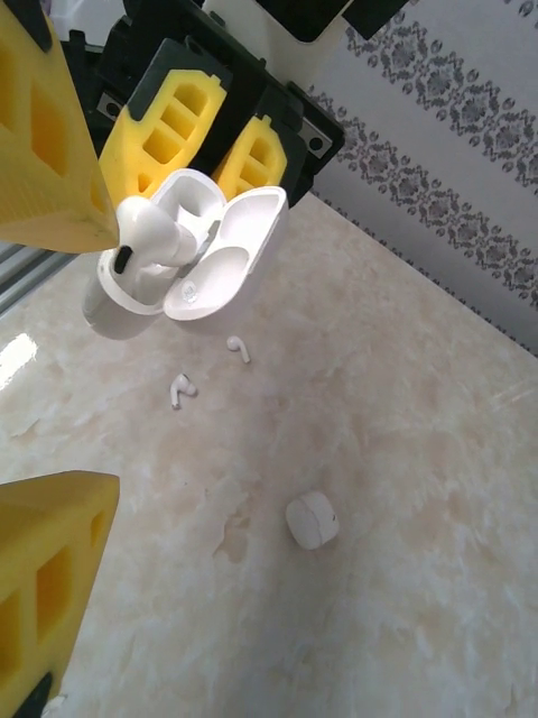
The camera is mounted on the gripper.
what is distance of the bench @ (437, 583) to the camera 44.1 cm
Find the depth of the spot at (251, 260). 11.4 cm
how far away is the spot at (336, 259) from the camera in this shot 63.4 cm
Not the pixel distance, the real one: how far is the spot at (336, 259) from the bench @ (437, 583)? 42.3 cm
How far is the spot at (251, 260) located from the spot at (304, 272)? 48.8 cm
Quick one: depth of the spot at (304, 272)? 59.0 cm
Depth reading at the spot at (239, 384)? 45.9 cm
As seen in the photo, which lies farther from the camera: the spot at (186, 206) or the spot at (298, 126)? the spot at (298, 126)
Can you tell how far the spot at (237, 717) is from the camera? 31.7 cm
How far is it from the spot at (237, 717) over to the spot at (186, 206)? 35.5 cm
